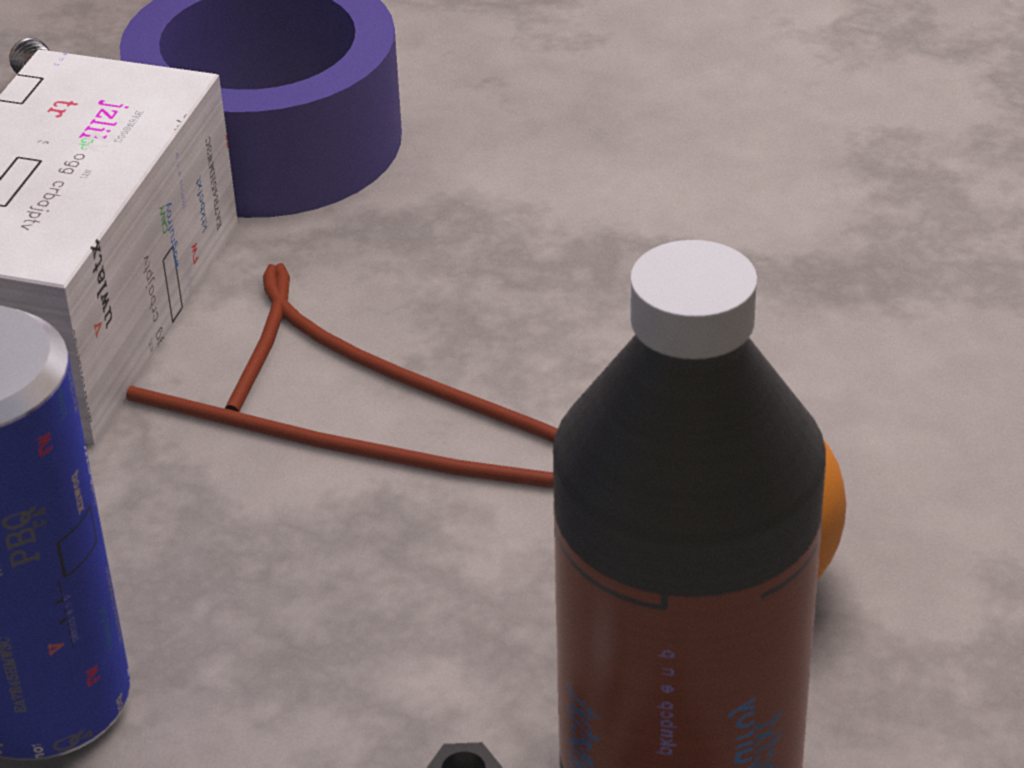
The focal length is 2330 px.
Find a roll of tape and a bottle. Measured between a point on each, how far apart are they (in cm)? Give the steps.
Roll of tape: pixel (291, 124), depth: about 86.6 cm
Bottle: pixel (686, 535), depth: about 56.4 cm
Offset across the image: about 18.2 cm
Depth offset = 86.6 - 56.4 = 30.2 cm
Straight-line distance = sqrt(offset across the image^2 + depth offset^2) = sqrt(18.2^2 + 30.2^2) = 35.3 cm
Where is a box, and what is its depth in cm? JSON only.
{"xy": [110, 209], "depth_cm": 77.8}
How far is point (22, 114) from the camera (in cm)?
82.5
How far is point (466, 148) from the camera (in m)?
0.923
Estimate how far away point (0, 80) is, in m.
0.972
